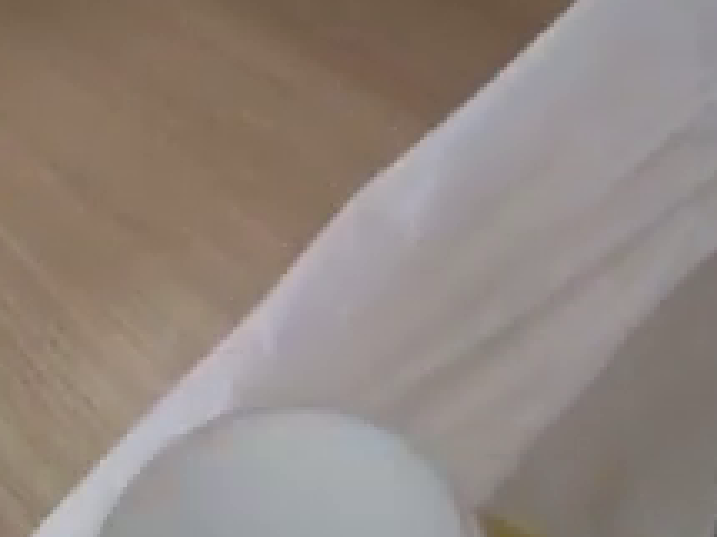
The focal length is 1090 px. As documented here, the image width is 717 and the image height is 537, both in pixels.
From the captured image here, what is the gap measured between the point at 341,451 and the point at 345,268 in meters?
0.113

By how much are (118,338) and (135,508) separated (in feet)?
0.911

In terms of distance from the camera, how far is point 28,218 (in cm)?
41.5

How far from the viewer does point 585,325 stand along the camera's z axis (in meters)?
0.241

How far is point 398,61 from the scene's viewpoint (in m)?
0.446

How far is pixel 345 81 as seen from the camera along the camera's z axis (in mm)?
441

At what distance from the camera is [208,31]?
1.591ft

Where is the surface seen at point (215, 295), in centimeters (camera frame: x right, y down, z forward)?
(-4.9, 1.0, 37.0)

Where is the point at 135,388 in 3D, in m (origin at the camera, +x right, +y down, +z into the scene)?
(-0.072, 0.039, 0.345)

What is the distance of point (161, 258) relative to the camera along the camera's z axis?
0.386m

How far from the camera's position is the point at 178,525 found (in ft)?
0.294

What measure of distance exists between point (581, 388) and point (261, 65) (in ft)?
0.828

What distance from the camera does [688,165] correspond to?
0.253m

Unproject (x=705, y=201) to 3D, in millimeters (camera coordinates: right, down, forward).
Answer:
(79, -15, 258)

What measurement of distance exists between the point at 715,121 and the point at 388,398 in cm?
10.7

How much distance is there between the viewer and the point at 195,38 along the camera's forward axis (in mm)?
483
